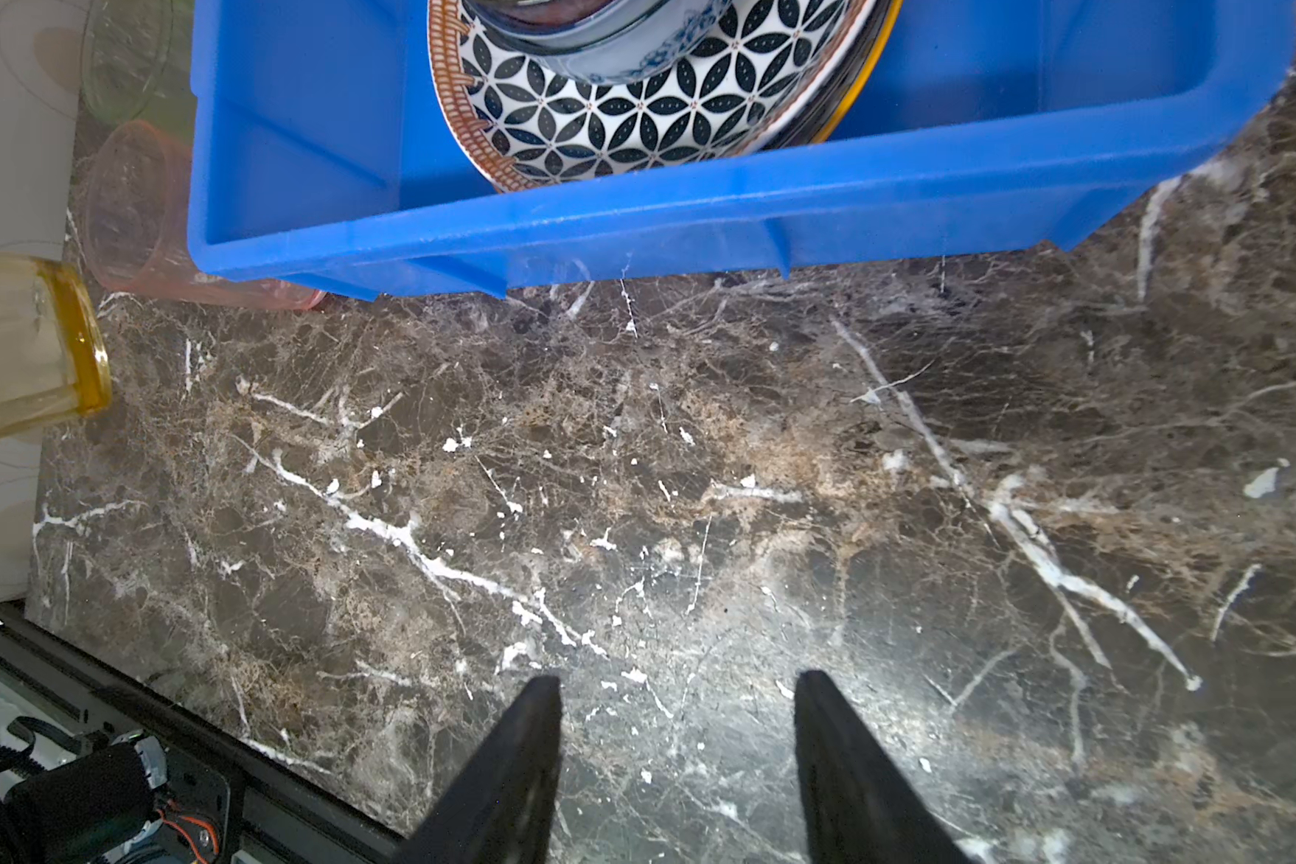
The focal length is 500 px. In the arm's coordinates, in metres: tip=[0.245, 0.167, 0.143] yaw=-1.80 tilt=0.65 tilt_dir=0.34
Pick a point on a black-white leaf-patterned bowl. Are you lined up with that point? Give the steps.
Black-white leaf-patterned bowl: at (543, 128)
Spot straight below the gripper: (788, 560)
Error right in the picture ≈ -0.101 m
Error up in the picture ≈ 0.185 m
Picture right, in the arm's axes = (cos(yaw), sin(yaw)) = (cos(-1.80), sin(-1.80)) = (-0.227, -0.974)
Picture up, in the arm's axes = (-sin(yaw), cos(yaw)) = (0.974, -0.227)
Move = error right · picture right + error up · picture up = -0.101 · (-0.227, -0.974) + 0.185 · (0.974, -0.227) = (0.203, 0.056) m
Goal = tip + move = (0.245, 0.167) + (0.203, 0.056) = (0.448, 0.223) m
Distance to move = √(0.203² + 0.056²) = 0.211 m
Lined up (within 0.02 m)? 0.211 ≥ 0.02, so no
